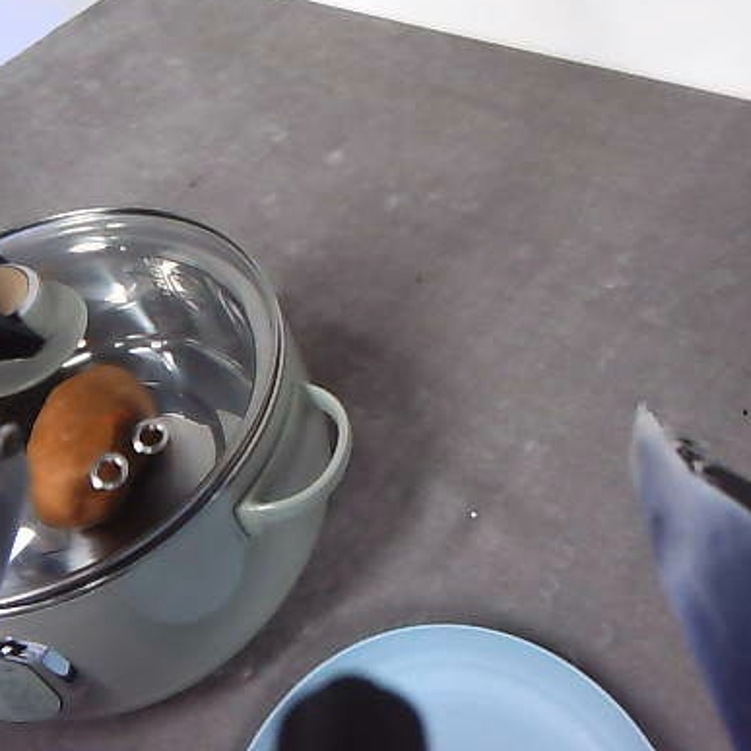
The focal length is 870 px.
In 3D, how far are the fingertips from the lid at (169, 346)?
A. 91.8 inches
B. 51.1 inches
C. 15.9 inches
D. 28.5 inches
C.
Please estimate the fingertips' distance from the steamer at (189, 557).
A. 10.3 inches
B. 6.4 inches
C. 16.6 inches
A.
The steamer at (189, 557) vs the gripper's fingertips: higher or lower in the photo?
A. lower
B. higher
A.
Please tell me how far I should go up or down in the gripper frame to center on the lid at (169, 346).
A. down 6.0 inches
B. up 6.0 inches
A.
